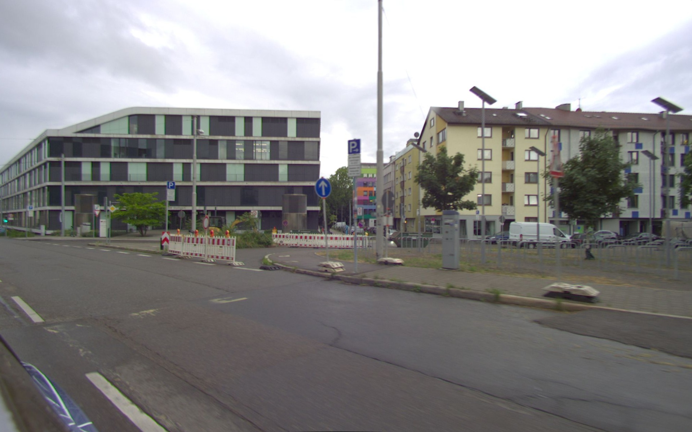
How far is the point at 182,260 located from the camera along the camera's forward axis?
17.1m

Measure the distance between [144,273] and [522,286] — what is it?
45.1 ft

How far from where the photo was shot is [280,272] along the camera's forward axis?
43.3 feet

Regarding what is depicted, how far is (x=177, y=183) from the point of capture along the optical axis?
56.1 metres

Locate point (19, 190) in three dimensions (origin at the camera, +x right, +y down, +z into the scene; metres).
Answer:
(-67.50, -5.05, 75.61)

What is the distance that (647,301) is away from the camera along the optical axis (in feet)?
22.2

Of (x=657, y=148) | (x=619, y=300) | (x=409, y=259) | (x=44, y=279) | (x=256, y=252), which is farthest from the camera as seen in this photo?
(x=657, y=148)

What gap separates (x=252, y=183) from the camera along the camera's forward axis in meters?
56.9

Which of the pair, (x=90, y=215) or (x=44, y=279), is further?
(x=90, y=215)

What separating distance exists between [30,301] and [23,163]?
270ft

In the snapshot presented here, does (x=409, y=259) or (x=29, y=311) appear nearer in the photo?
(x=29, y=311)

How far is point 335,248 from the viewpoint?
111 feet

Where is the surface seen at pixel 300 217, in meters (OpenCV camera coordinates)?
(-5.40, 0.38, 47.59)

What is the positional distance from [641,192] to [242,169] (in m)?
49.8

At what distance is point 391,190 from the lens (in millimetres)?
77551

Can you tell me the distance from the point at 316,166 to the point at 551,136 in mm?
32898

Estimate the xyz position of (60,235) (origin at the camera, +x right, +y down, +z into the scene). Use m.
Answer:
(-35.00, 2.56, 44.99)

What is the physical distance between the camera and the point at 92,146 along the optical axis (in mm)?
55092

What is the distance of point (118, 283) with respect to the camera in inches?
453

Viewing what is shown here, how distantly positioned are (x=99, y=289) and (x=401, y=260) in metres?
13.4

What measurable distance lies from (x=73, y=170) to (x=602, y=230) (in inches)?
2953

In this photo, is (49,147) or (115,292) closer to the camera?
(115,292)

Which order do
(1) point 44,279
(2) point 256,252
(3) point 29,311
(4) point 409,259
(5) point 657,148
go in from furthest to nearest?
(5) point 657,148, (2) point 256,252, (4) point 409,259, (1) point 44,279, (3) point 29,311
